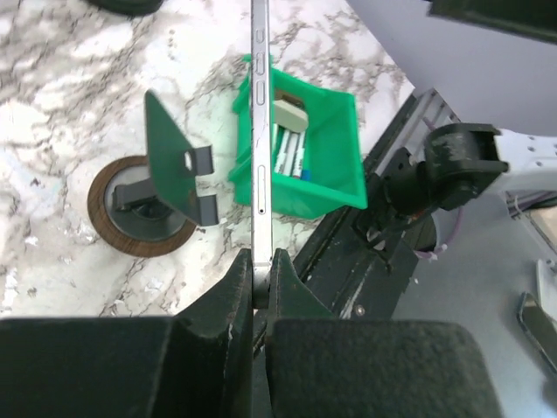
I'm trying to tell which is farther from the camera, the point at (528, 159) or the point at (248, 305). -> point at (528, 159)
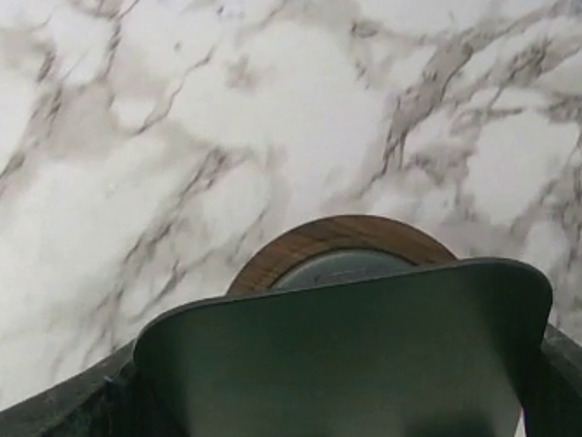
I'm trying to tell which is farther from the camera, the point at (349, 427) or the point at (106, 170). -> point at (106, 170)
